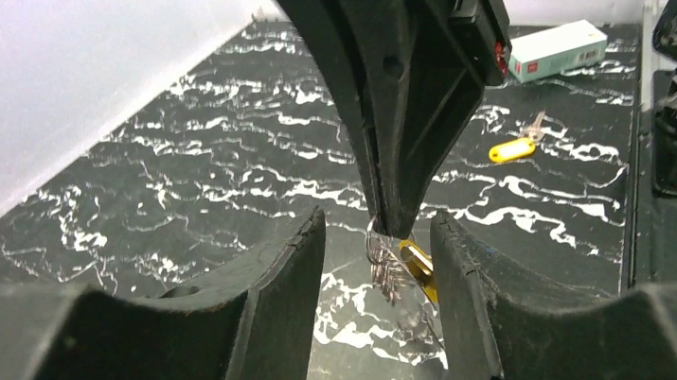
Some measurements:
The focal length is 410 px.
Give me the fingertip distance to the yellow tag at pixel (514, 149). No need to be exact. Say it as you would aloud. Three hundred eighteen millimetres
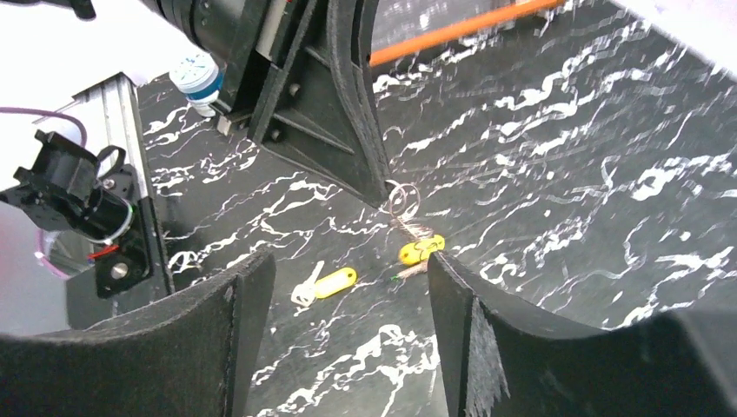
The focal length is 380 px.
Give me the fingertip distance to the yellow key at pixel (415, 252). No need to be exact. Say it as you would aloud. Two hundred fifty-three millimetres
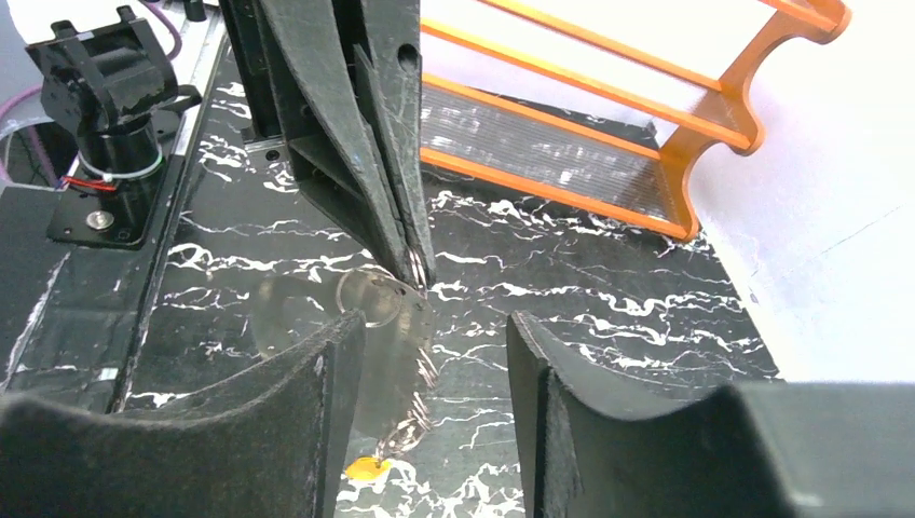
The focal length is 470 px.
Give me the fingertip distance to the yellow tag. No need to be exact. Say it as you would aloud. Two hundred sixty millimetres
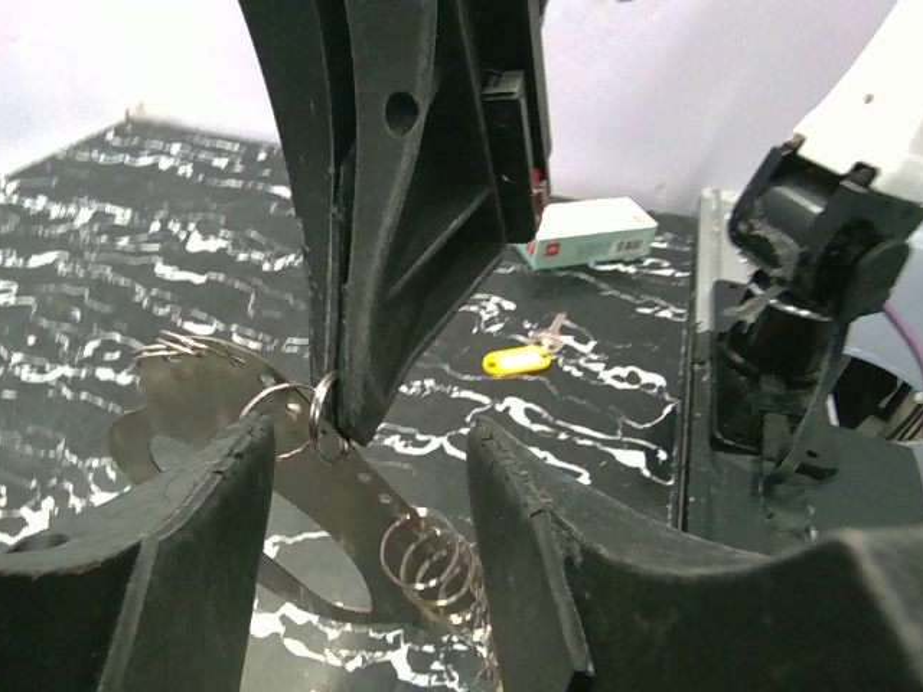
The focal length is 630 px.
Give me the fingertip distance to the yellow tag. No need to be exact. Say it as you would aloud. Three hundred twelve millimetres
